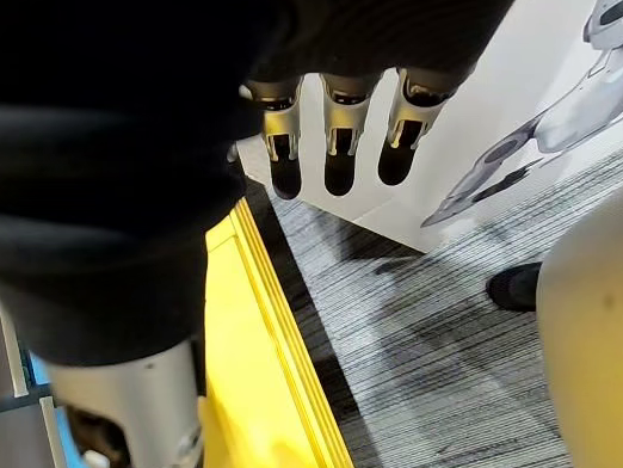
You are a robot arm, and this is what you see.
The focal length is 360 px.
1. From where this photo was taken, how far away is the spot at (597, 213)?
0.20 metres
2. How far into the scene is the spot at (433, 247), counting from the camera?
0.51 metres
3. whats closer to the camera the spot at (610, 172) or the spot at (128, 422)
the spot at (128, 422)
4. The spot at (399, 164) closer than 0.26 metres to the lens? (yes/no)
yes
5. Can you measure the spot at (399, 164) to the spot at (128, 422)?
0.12 metres
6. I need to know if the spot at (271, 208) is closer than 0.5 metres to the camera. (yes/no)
no
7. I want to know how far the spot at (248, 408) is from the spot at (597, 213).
0.38 metres
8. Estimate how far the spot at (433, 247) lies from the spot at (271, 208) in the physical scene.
0.29 metres
